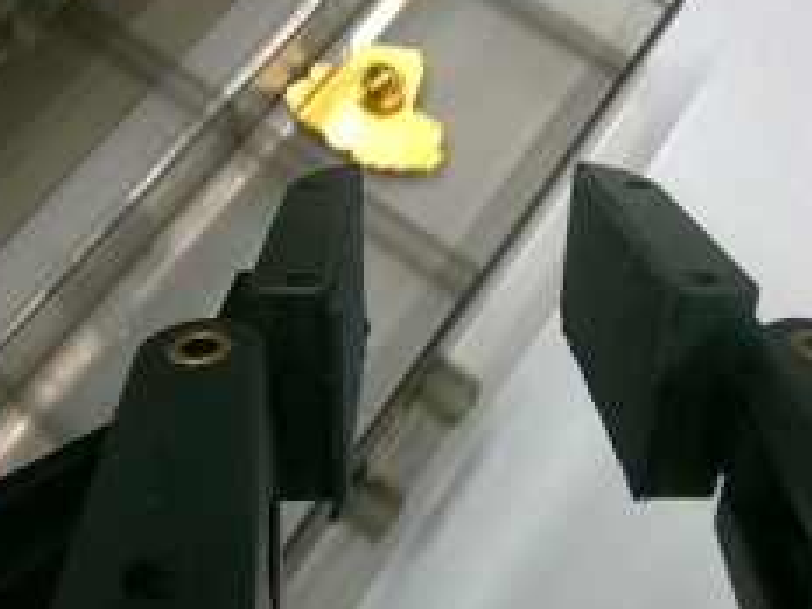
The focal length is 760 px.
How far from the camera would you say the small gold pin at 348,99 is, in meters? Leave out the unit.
0.185
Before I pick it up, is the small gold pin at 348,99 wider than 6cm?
no
